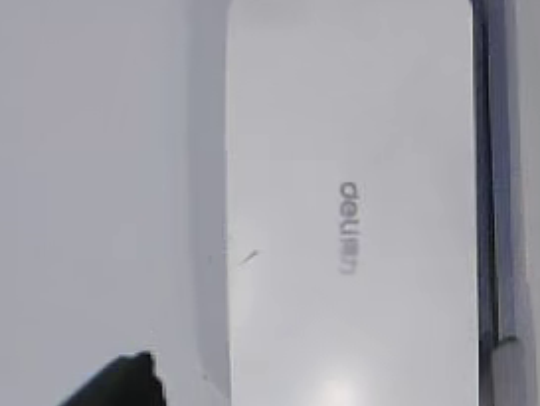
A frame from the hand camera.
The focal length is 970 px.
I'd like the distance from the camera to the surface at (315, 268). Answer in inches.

9.2 inches.

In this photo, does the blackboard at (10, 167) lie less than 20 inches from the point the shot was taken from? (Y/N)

Y

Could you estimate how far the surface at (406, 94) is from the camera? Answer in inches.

It's about 9.2 inches away.

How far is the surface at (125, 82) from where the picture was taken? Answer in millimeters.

I'd say 278 millimeters.

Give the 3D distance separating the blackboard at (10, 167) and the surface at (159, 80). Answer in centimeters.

Roughly 4.8 centimeters.

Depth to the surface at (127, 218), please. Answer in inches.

Approximately 10.9 inches.

